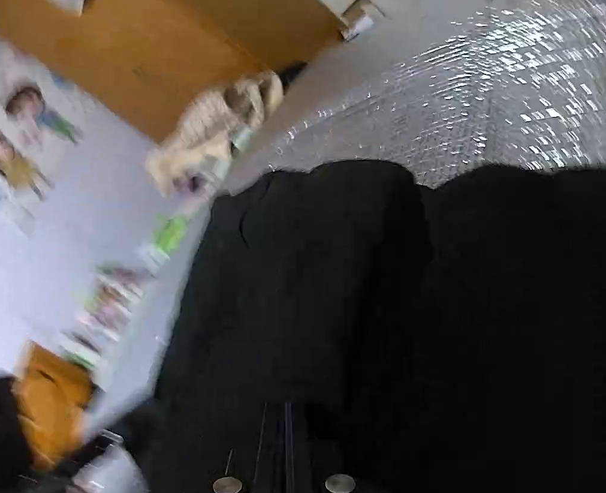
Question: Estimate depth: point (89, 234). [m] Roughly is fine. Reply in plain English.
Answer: The depth of point (89, 234) is 1.44 m.

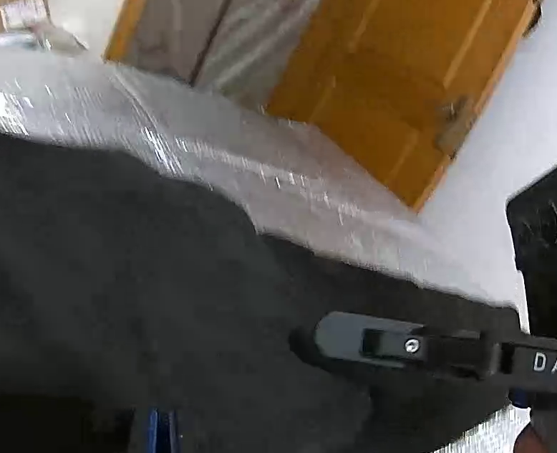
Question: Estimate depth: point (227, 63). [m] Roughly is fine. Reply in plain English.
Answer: The depth of point (227, 63) is 1.88 m.

